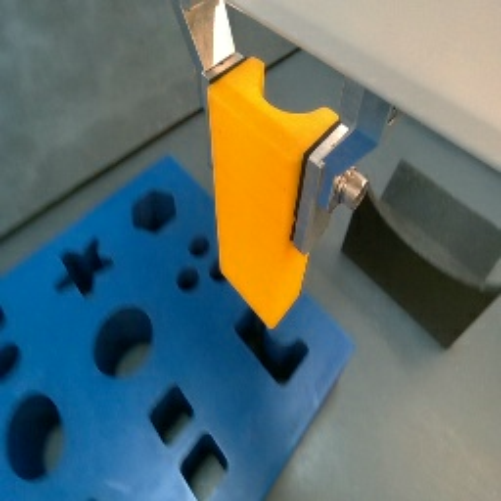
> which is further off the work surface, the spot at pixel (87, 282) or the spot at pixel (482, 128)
spot at pixel (482, 128)
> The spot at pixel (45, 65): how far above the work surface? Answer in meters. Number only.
0.086
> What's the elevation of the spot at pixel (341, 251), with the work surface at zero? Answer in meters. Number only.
0.000
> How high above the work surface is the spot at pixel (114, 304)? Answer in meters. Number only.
0.048
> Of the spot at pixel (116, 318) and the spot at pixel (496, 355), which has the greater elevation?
spot at pixel (116, 318)
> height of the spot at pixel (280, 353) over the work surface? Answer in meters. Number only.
0.038
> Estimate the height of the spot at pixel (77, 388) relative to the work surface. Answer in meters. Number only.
0.048
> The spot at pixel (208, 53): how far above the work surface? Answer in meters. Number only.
0.194
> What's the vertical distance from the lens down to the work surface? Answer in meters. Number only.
0.255
